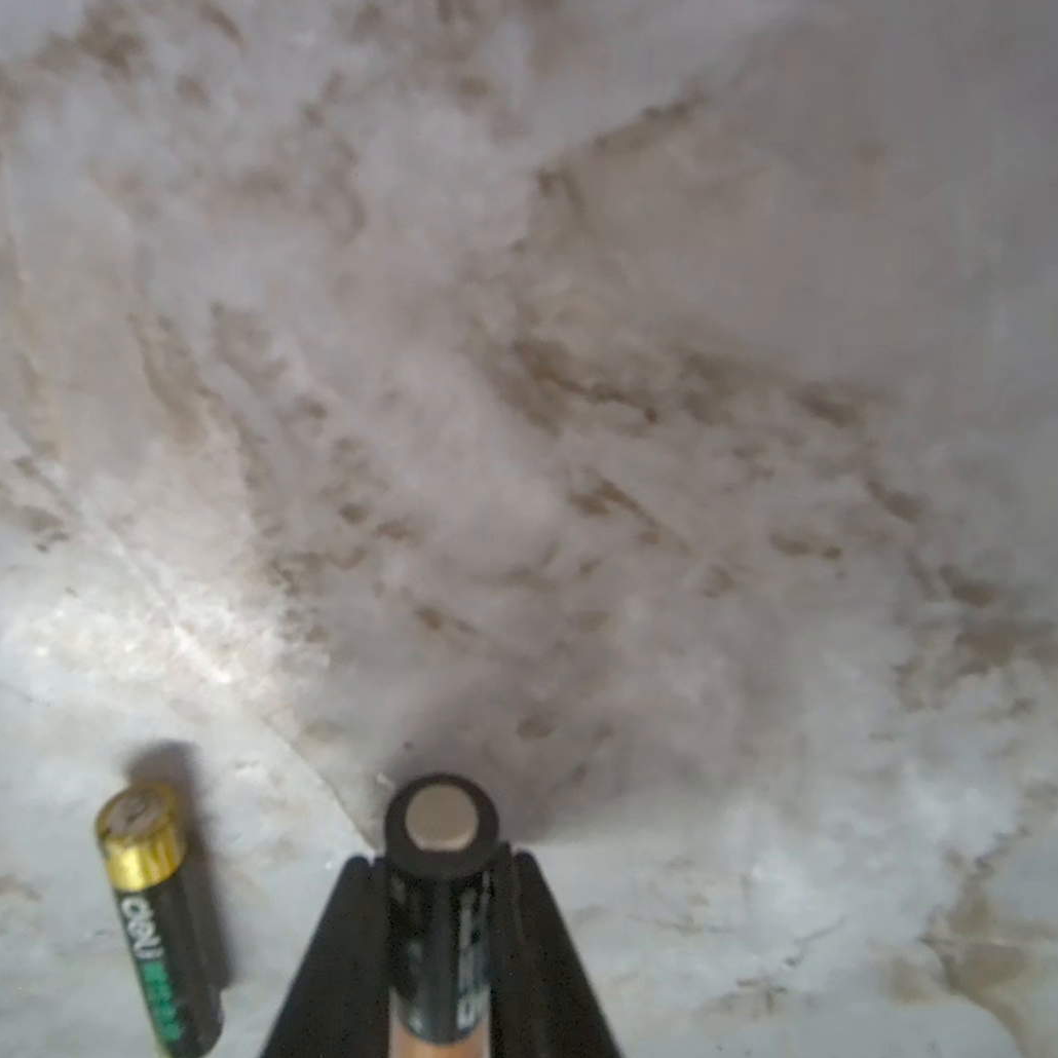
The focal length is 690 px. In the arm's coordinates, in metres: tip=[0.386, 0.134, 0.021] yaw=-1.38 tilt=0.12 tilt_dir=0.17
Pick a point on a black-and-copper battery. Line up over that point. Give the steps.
Black-and-copper battery: at (436, 953)
Spot straight below the gripper: (447, 892)
Gap right in the picture: about -0.001 m
Gap up in the picture: about 0.003 m
Picture right, in the arm's axes = (cos(yaw), sin(yaw)) = (cos(-1.38), sin(-1.38)) = (0.190, -0.982)
Picture up, in the arm's axes = (-sin(yaw), cos(yaw)) = (0.982, 0.190)
Move = gap right * picture right + gap up * picture up = -0.001 * (0.190, -0.982) + 0.003 * (0.982, 0.190) = (0.003, 0.002) m
New position = tip + move = (0.386, 0.134) + (0.003, 0.002) = (0.389, 0.136) m
Distance to move = sqrt(0.003^2 + 0.002^2) = 0.004 m
Lined up before moving (within 0.02 m)? 0.004 < 0.02, so yes
